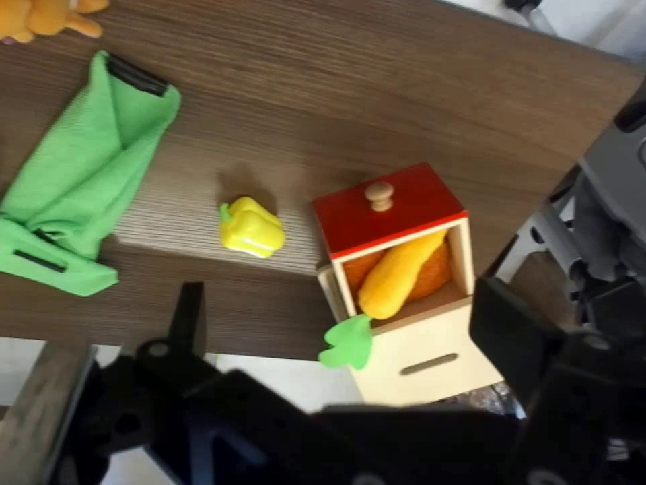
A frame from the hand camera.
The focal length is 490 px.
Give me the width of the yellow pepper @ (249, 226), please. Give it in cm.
6.3cm
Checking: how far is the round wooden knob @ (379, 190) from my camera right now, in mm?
450mm
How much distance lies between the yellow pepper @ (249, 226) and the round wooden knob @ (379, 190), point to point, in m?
0.122m
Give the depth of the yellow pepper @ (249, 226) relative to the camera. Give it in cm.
45.7cm
